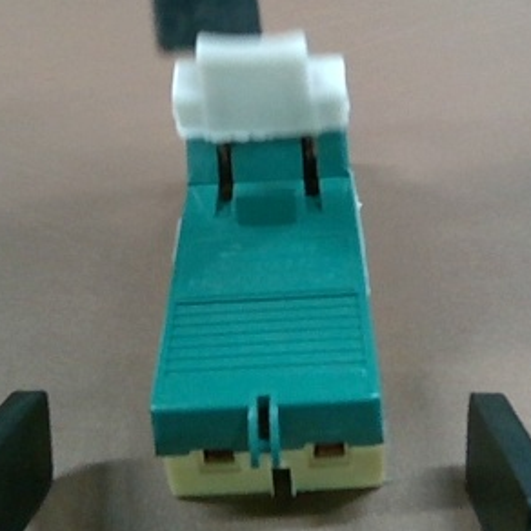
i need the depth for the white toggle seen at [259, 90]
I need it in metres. 0.173
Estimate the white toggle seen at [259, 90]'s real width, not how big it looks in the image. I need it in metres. 0.026
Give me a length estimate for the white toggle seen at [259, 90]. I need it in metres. 0.044
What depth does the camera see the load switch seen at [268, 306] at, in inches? 5.8
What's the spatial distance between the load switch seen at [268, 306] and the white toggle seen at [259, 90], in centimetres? 5.4
